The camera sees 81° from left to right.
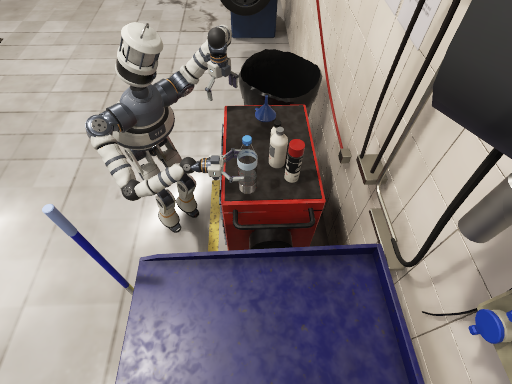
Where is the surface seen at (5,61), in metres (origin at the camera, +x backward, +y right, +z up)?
(-3.358, -2.809, 1.463)

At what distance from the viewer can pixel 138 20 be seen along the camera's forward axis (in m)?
3.955

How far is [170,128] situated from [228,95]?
1.674 metres

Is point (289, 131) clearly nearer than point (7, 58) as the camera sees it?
Yes

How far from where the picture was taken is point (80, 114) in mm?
2856

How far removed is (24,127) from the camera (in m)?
2.742

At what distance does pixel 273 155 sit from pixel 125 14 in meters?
3.963

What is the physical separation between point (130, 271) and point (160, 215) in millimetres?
409

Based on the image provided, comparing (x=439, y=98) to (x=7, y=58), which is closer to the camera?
(x=439, y=98)

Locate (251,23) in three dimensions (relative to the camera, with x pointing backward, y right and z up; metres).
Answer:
(-3.565, -0.054, 2.006)

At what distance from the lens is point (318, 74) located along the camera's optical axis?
1940mm

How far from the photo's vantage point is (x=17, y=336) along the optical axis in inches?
68.10

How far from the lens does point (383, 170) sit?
44.32 inches

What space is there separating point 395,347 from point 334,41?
1.691 metres

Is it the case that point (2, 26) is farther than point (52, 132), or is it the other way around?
point (2, 26)

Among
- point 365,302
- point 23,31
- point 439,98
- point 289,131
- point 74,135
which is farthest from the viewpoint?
point 23,31

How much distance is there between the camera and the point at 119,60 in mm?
1118

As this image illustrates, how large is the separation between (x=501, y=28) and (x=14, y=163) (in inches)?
124.30

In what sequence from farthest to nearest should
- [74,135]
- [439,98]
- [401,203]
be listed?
[74,135] > [401,203] > [439,98]

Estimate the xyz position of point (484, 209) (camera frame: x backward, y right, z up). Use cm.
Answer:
(-20.8, 15.8, -1.2)

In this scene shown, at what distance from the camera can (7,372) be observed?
5.334ft

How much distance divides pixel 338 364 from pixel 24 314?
6.160 ft

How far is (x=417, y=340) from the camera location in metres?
1.018
